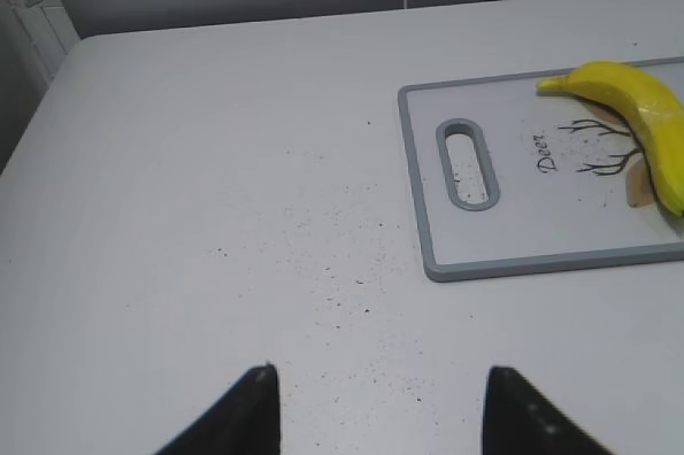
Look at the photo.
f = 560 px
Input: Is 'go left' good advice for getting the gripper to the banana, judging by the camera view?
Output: no
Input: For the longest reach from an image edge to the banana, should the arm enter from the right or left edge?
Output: left
